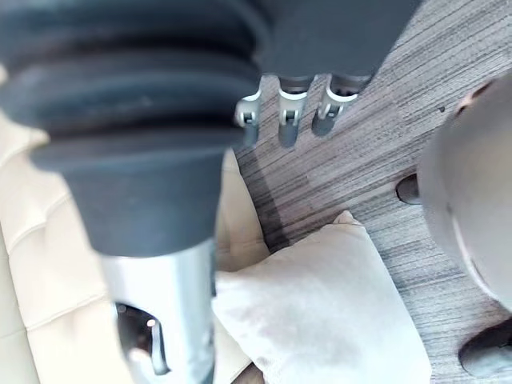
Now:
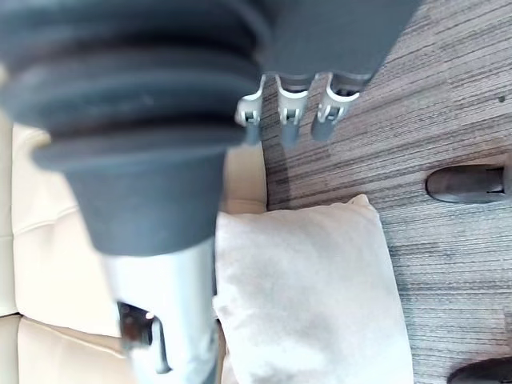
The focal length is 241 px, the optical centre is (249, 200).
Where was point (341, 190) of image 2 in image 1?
[325, 210]
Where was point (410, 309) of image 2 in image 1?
[411, 302]
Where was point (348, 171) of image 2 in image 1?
[328, 193]
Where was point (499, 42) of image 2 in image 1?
[429, 60]
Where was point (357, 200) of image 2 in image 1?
[342, 217]
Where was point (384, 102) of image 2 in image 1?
[344, 127]
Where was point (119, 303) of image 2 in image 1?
on the gripper
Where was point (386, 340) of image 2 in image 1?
[401, 342]
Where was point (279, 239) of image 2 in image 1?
[297, 290]
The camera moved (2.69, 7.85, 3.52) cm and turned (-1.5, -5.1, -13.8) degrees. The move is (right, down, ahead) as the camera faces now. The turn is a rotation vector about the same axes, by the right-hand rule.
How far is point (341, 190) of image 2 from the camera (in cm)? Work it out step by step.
In image 1: (325, 210)
Lens distortion: small
Without the rotation = (325, 210) rotated by (1.5, 5.1, 13.8) degrees = (345, 225)
Disparity in y = 225 − 190 = 35 px
Pixels from centre = 225 − 200 = 25 px
Depth = (focal length × move down − pixels from centre × move ahead) ÷ disparity = (241 × 7.85 − 25 × 3.52) ÷ 35 = (1891.85 − 88) ÷ 35 = 1803.85 ÷ 35 = 51.5 cm
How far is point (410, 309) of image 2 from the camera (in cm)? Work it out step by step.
In image 1: (411, 302)
Lens distortion: small
Without the rotation = (411, 302) rotated by (1.5, 5.1, 13.8) degrees = (411, 341)
Disparity in y = 341 − 309 = 32 px
Pixels from centre = 341 − 200 = 141 px
Depth = (focal length × move down − pixels from centre × move ahead) ÷ disparity = (241 × 7.85 − 141 × 3.52) ÷ 32 = (1891.85 − 496.32) ÷ 32 = 1395.53 ÷ 32 = 43.6 cm
